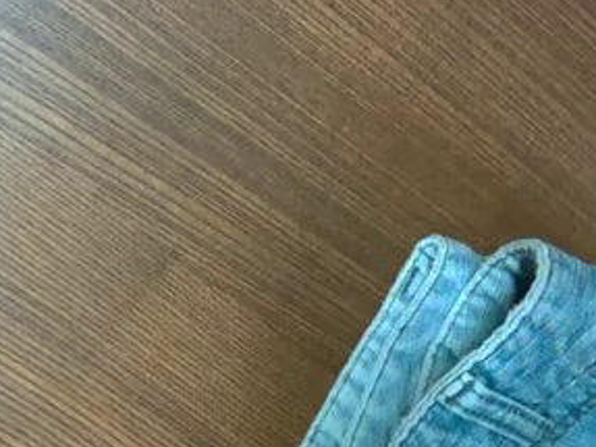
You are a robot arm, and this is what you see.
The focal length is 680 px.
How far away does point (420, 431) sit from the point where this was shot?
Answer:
22.1 centimeters
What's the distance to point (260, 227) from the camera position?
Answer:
24.2 centimeters
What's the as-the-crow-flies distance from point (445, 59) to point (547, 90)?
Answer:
4.3 centimeters
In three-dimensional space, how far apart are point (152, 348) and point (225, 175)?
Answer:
6.6 centimeters
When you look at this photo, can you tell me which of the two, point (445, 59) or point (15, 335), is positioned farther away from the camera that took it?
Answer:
Point (445, 59)
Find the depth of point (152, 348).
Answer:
23.5 centimeters
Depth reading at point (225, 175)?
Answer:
23.8 centimeters
